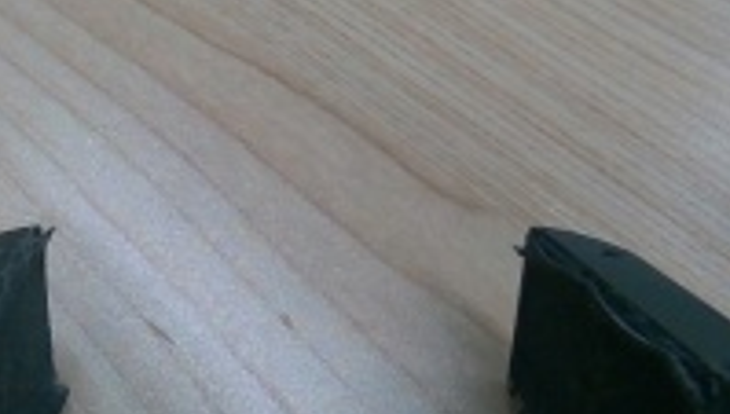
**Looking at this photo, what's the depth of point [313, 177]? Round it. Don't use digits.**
Five inches

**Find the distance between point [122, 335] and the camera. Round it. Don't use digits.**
Four inches

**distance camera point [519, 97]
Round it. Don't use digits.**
Five inches

